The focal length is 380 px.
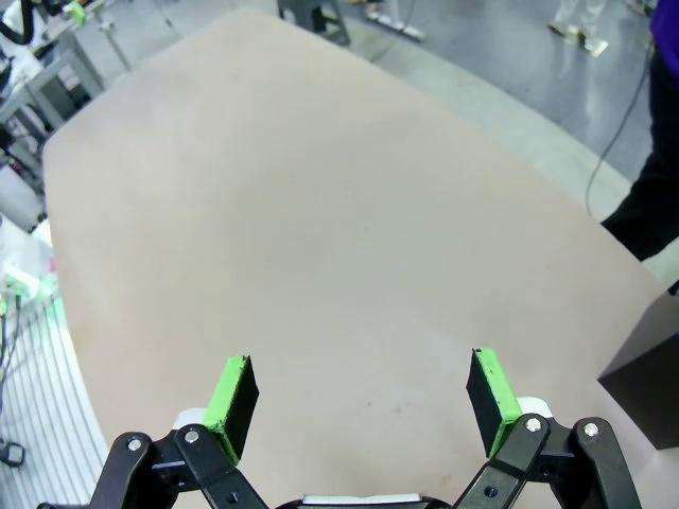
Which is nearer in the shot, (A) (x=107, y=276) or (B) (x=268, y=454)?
(B) (x=268, y=454)

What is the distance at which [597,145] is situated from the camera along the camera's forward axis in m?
1.459

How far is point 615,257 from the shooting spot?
1.155 ft

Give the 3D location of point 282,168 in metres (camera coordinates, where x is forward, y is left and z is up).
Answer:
(0.492, 0.074, 0.126)

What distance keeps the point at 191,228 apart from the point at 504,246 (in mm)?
376

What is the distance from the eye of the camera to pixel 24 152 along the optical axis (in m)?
1.564

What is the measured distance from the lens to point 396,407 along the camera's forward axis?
331mm

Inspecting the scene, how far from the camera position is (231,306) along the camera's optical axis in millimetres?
409

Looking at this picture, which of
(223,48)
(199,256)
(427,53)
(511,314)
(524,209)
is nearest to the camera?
(511,314)

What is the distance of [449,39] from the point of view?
2.004m

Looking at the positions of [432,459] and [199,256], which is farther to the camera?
[199,256]

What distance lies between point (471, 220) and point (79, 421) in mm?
685

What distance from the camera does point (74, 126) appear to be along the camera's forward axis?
0.691 m

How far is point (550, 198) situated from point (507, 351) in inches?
7.54

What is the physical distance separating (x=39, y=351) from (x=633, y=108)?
259.6cm

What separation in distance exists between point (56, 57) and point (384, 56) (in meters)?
1.826

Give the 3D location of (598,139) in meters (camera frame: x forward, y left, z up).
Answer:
(1.477, -1.229, 0.592)

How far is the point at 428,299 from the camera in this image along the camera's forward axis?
0.374m

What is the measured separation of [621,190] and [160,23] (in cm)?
381.4

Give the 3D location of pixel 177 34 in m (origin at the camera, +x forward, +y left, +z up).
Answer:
(2.622, 1.343, 1.910)

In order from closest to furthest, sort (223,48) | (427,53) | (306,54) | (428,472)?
(428,472) → (306,54) → (223,48) → (427,53)

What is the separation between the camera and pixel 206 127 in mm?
568

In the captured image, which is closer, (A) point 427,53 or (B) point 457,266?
(B) point 457,266
